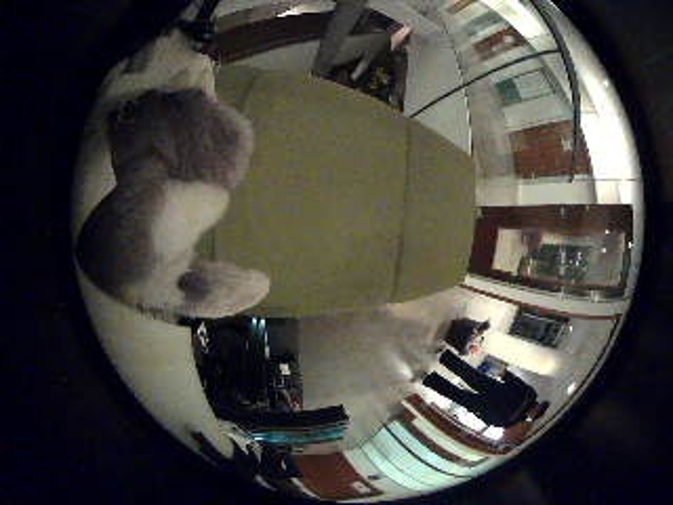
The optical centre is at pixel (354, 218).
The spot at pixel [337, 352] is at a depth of 0.94 m.
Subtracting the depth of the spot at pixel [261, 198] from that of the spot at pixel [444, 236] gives 0.30 m.
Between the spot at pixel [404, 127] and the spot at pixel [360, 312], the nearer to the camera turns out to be the spot at pixel [404, 127].
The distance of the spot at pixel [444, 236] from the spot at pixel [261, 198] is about 0.72 m.
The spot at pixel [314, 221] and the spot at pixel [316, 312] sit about 0.27 m from each other.
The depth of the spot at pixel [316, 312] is 0.42 m.
